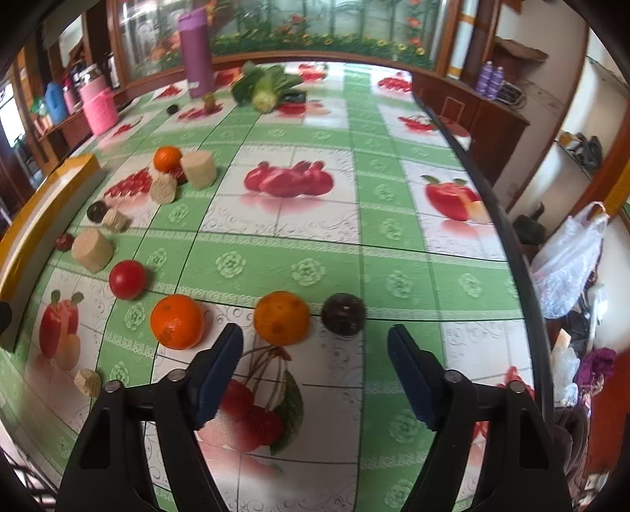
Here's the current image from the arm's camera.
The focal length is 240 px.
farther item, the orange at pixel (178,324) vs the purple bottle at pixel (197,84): purple bottle
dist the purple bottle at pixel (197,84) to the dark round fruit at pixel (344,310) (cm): 53.5
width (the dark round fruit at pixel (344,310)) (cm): 2.6
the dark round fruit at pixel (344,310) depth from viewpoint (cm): 13.5
